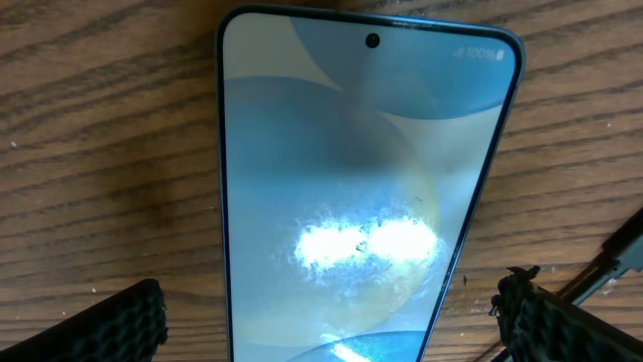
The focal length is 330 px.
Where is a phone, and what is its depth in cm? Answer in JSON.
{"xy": [365, 99], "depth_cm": 8.3}
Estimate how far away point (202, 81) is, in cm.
9.0
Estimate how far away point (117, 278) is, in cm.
12.1
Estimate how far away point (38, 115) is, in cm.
9.4
